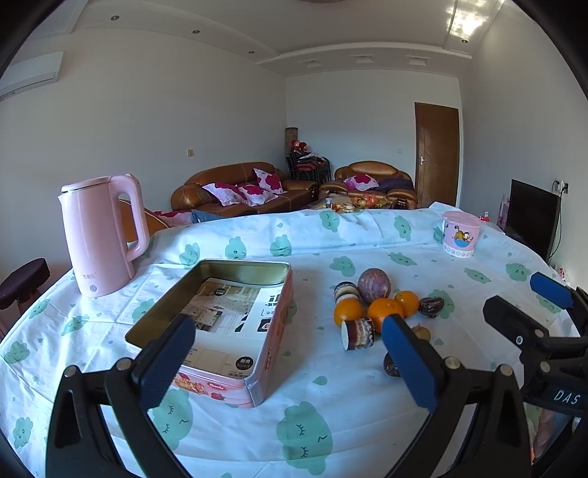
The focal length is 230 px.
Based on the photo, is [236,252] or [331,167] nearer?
[236,252]

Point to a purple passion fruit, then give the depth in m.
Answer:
(374, 285), 0.272 m

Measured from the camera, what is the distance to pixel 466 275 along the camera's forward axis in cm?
32.7

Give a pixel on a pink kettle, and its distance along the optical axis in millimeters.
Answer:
(99, 235), 300 millimeters

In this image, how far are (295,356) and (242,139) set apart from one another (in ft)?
11.643

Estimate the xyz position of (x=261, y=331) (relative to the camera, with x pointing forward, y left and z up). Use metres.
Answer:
(0.256, 0.031, -0.096)

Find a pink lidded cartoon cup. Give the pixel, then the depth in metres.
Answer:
(461,234), 0.373 metres

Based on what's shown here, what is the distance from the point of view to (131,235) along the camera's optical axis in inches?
34.87

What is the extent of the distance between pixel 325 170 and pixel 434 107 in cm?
255.4

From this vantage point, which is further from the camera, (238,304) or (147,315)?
(238,304)

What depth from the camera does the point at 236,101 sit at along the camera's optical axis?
284.8cm

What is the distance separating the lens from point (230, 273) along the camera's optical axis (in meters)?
0.349

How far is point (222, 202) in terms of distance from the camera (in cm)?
216.1

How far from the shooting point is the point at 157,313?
0.772 feet

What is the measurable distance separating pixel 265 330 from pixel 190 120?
2901 mm

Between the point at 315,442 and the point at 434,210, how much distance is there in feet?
2.012

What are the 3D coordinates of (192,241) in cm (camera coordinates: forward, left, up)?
(43.9, 19.9, 2.1)

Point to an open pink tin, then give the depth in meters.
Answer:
(221, 327), 0.263 meters

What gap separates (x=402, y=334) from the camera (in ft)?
0.275

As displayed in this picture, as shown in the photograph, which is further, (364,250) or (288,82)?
(288,82)

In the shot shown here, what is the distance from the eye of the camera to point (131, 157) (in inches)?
68.18
